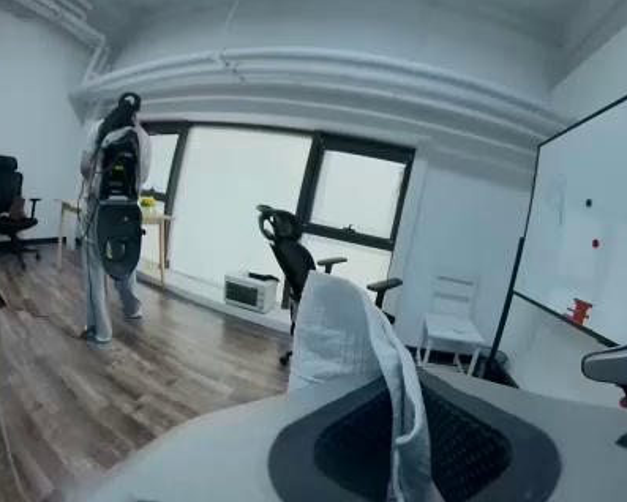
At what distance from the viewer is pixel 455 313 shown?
1.585 m

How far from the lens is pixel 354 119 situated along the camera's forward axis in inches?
68.59

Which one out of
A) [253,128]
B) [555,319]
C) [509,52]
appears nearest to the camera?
[555,319]

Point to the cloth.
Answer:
[346, 343]

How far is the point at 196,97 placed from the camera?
87.53 inches

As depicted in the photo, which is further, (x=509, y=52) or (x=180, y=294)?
(x=180, y=294)

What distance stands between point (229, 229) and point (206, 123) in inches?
47.87

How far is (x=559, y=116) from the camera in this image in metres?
0.816

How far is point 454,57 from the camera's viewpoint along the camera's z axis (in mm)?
1325

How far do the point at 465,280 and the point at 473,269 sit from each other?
10.8 cm

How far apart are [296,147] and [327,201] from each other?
2.012 ft

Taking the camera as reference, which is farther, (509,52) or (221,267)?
(221,267)

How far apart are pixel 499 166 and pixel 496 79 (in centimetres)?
72.4

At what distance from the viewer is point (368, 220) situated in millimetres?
2069

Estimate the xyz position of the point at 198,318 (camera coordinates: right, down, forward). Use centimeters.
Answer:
(-99.9, 55.5, 205.6)

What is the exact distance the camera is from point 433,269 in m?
1.632

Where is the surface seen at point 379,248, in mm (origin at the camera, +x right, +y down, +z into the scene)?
(567, -21, 2017)

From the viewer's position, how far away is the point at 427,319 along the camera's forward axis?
1539 mm
